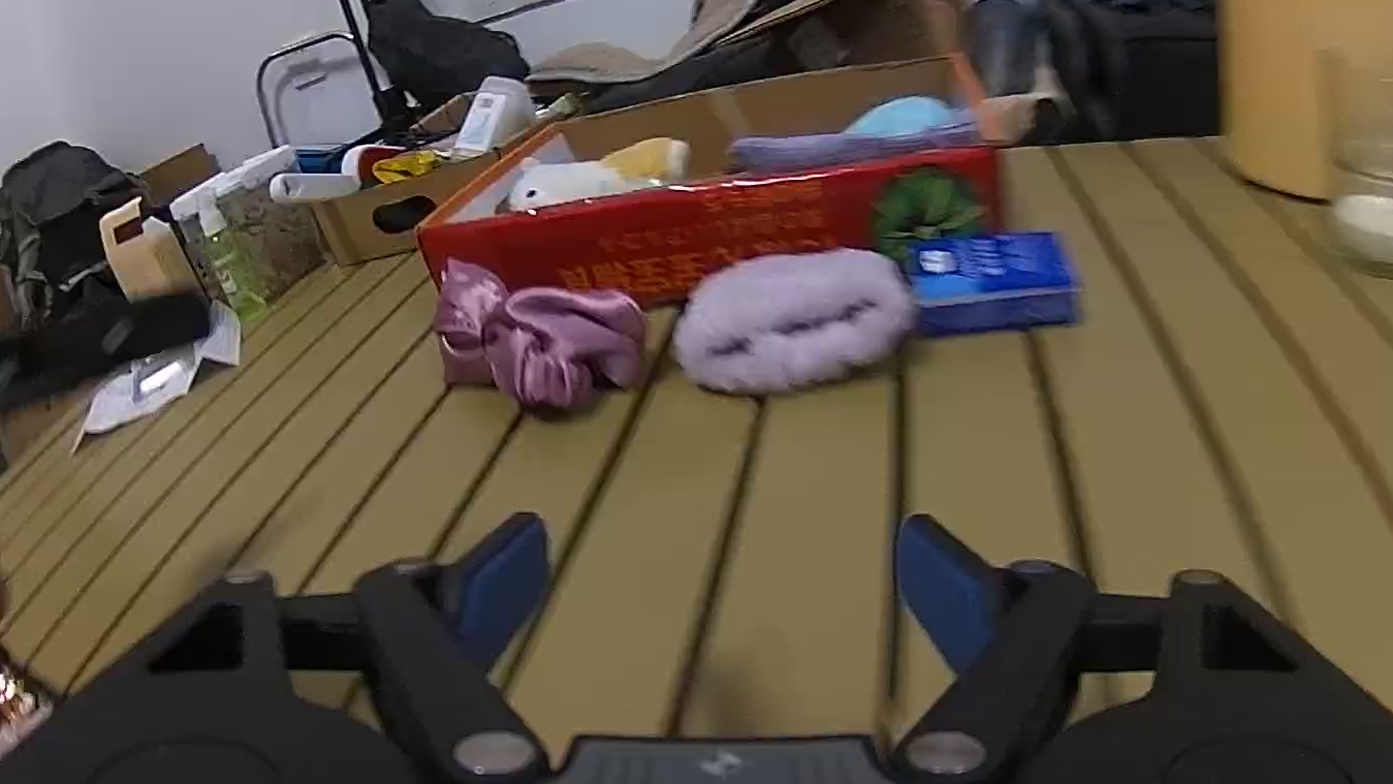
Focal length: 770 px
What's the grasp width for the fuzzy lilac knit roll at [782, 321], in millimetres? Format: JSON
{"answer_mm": 59}
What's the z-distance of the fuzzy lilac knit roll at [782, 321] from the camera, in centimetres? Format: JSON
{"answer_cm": 32.1}
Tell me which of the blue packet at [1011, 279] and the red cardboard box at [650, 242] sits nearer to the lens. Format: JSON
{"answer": "blue packet"}
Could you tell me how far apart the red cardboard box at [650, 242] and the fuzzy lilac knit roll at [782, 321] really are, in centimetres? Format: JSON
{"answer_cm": 10.6}
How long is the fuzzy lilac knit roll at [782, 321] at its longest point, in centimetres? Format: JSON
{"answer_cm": 10.6}
